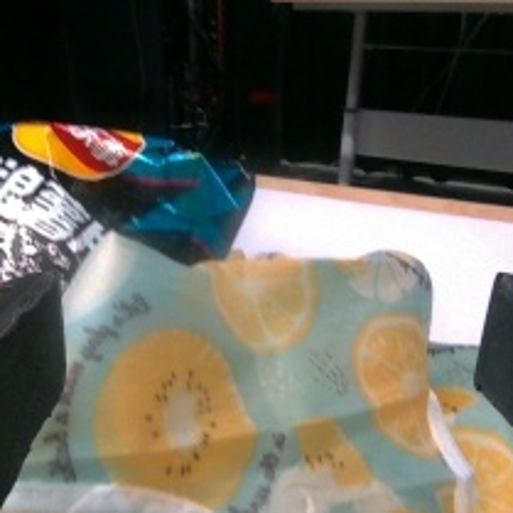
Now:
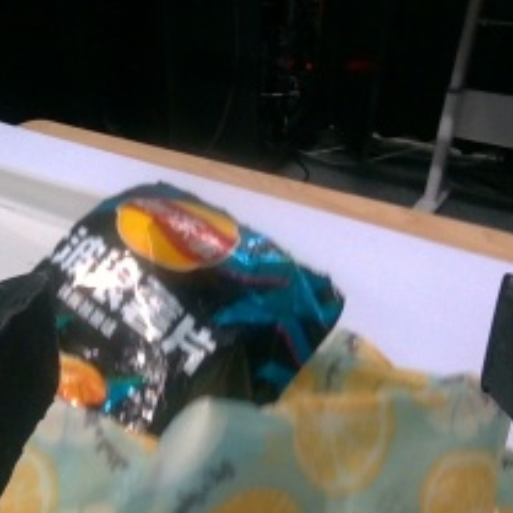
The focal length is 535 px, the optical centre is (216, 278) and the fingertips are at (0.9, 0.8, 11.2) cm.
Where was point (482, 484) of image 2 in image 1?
[412, 346]
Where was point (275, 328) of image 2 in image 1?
[191, 238]
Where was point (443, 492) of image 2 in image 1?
[374, 351]
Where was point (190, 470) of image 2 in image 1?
[97, 304]
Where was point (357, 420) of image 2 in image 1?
[279, 284]
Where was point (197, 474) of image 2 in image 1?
[106, 308]
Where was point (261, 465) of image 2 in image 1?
[178, 302]
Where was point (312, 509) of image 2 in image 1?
[241, 364]
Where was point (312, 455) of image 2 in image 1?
[236, 314]
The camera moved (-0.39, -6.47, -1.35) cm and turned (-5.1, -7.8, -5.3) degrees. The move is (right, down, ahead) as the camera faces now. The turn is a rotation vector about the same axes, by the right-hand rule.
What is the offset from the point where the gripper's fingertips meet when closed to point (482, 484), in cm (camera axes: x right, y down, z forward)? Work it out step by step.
In image 1: (412, 346)
Lens distortion: small
With the camera's turn undone = (412, 346) rotated by (5.1, 7.8, 5.3) degrees = (492, 323)
Disparity in y = 323 - 484 = -161 px
Pixels from centre = 323 - 278 = 45 px
Depth = (focal length · move down - pixels from centre · move ahead) / disparity = (535 · (-6.47) - 45 · (-1.35)) / (-161) = (-3461.45 - (-60.75)) / (-161) = -3400.7 / (-161) = 21.1 cm
Right of the camera = (x - centre x) · depth / focal length = (482 - 216) · 21.1 / 535 = 10.5 cm
Down from the camera = (y - centre y) · depth / focal length = (484 - 278) · 21.1 / 535 = 8.1 cm
From the fingertips = (right, down, depth) - fingertips = (10.5, 8.1, 21.1) - (0.9, 0.8, 11.2) = (9.6, 7.3, 9.9) cm
Between the fingers? no
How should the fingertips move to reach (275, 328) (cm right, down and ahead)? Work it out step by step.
In image 1: (191, 238)
Lens distortion: small
With the camera's turn undone = (191, 238) rotated by (5.1, 7.8, 5.3) degrees = (270, 191)
Disparity in y = 191 - 328 = -137 px
Pixels from centre = 191 - 278 = -87 px
Depth = (focal length · move down - pixels from centre · move ahead) / disparity = (535 · (-6.47) - (-87) · (-1.35)) / (-137) = (-3461.45 - 117.45) / (-137) = -3578.9 / (-137) = 26.1 cm
Right of the camera = (x - centre x) · depth / focal length = (275 - 216) · 26.1 / 535 = 2.9 cm
Down from the camera = (y - centre y) · depth / focal length = (328 - 278) · 26.1 / 535 = 2.4 cm
From the fingertips = (right, down, depth) - fingertips = (2.9, 2.4, 26.1) - (0.9, 0.8, 11.2) = (2.0, 1.6, 14.9) cm
Between the fingers? no
